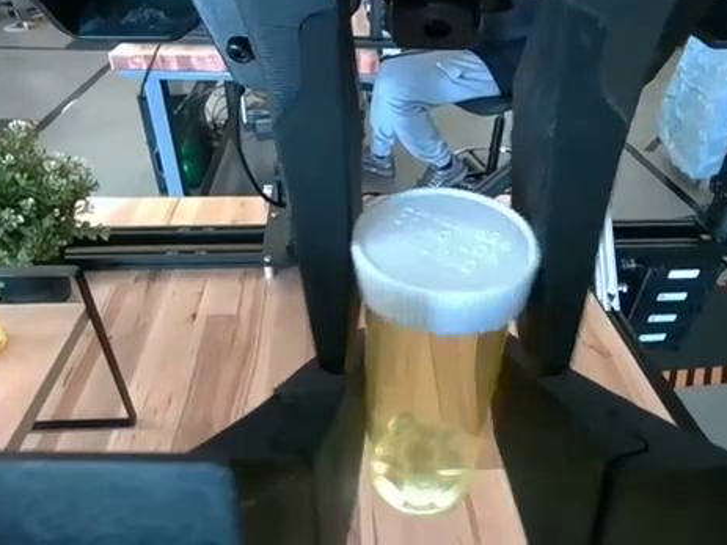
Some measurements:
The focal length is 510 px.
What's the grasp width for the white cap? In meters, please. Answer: 0.028
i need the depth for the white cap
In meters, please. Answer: 0.078
